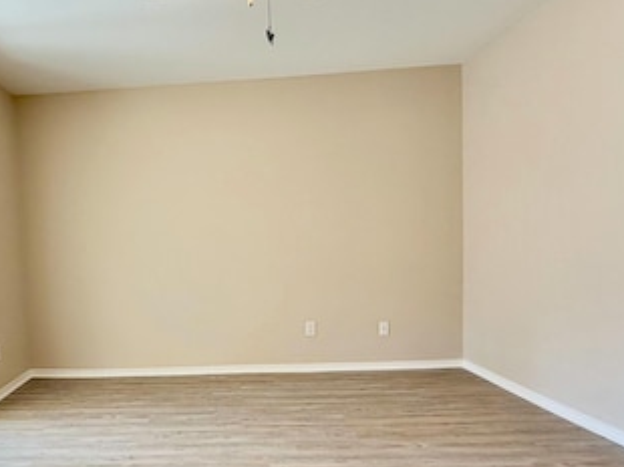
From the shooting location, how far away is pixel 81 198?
14.0 feet

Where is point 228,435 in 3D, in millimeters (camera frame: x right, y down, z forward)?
(-483, 1158, 2928)

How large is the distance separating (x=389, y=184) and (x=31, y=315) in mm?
3234

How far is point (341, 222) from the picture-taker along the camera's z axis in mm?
4640

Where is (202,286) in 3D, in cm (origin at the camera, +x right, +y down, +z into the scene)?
(-95, 46, 443)

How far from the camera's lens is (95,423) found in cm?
303

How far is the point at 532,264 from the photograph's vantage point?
12.6 ft

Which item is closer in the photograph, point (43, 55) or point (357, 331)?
point (43, 55)

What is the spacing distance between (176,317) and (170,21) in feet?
7.65

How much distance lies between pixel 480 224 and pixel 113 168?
295 centimetres

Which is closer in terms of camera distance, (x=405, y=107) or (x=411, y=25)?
(x=411, y=25)

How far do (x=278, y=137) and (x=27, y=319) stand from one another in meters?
2.65

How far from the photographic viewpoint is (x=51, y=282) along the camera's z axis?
420cm

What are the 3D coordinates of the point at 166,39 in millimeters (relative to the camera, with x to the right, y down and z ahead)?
(-966, -1251, 3446)

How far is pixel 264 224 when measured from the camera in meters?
4.53

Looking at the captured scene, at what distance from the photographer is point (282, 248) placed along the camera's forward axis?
4553mm

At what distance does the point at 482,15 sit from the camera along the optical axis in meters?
3.75

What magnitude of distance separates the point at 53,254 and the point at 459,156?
347 centimetres

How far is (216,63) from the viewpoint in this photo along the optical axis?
404cm

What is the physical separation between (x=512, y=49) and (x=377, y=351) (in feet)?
7.82

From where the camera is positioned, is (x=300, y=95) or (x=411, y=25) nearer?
(x=411, y=25)
